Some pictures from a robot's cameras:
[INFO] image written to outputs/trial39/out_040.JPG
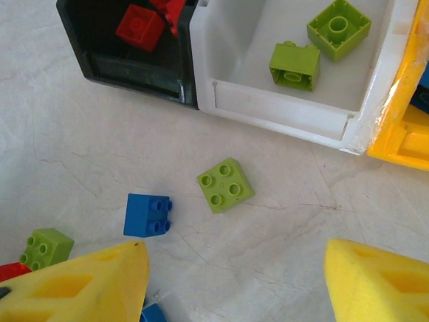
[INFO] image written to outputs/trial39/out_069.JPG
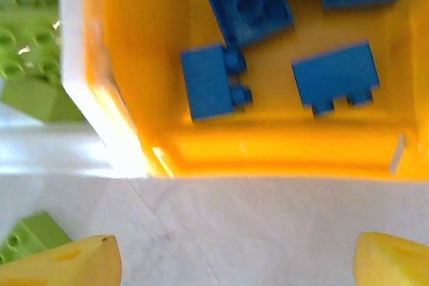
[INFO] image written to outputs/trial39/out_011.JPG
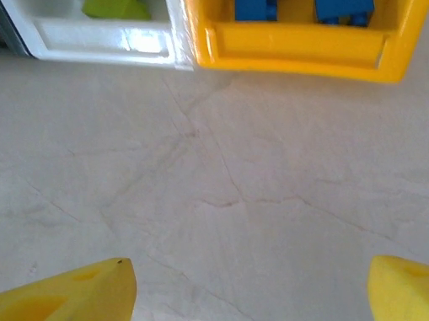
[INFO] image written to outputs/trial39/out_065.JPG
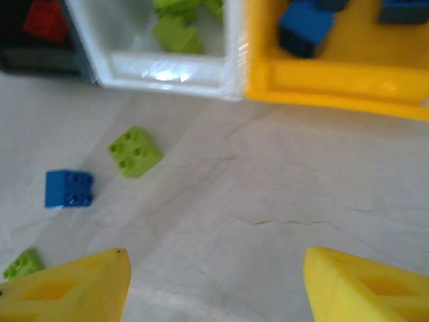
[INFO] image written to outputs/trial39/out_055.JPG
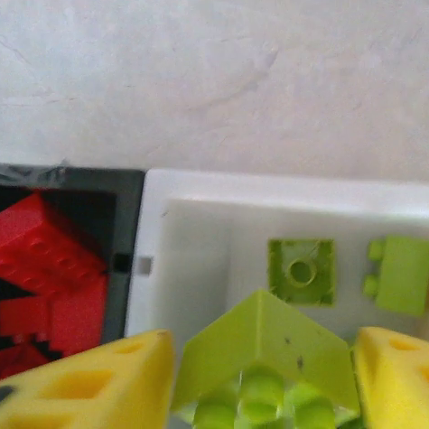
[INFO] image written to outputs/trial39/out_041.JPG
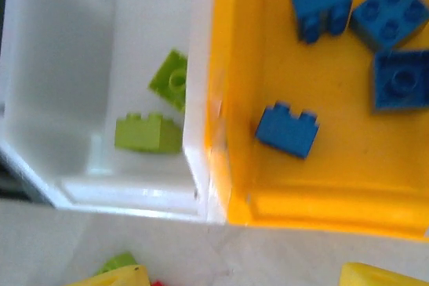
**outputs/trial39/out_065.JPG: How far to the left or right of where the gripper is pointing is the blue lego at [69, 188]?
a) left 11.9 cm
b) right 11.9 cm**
a

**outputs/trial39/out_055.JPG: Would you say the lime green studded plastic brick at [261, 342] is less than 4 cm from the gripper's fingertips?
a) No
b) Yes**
b

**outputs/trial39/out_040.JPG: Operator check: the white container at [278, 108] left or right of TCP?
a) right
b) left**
a

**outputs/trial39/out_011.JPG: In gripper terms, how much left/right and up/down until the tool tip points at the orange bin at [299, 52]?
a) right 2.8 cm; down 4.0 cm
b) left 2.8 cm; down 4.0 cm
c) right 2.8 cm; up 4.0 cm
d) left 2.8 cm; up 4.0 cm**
c

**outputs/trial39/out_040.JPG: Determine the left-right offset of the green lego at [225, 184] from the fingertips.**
Left 0.6 cm.

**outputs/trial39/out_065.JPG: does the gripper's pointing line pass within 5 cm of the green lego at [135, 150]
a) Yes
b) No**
b

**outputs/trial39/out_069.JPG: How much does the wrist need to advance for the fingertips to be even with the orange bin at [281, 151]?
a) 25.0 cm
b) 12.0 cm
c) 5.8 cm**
c

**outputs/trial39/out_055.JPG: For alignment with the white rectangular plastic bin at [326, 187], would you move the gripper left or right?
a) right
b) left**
a

